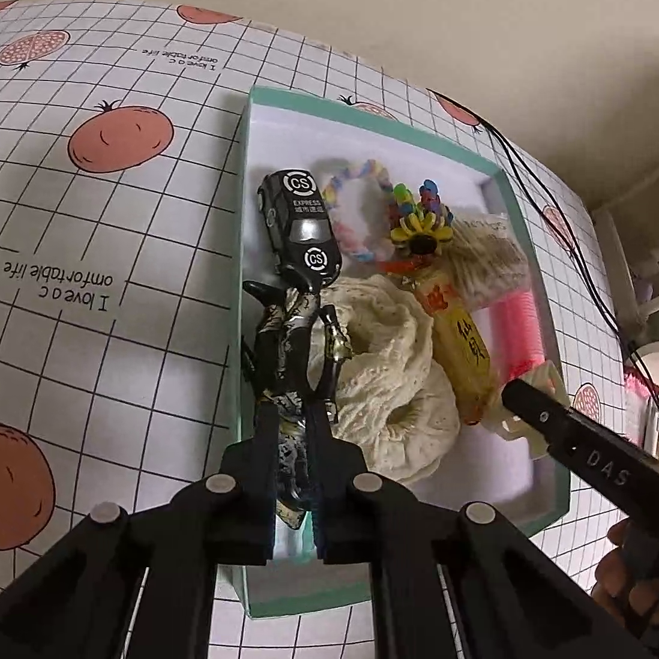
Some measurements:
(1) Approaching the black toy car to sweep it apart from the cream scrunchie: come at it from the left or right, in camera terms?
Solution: Right.
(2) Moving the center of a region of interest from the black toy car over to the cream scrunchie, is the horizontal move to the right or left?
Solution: Right.
